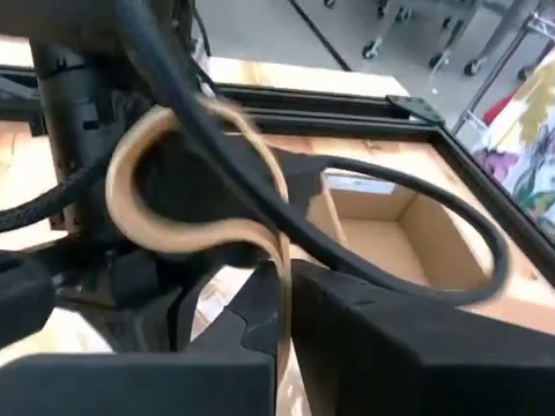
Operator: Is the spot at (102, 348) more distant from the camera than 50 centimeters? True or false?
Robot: False.
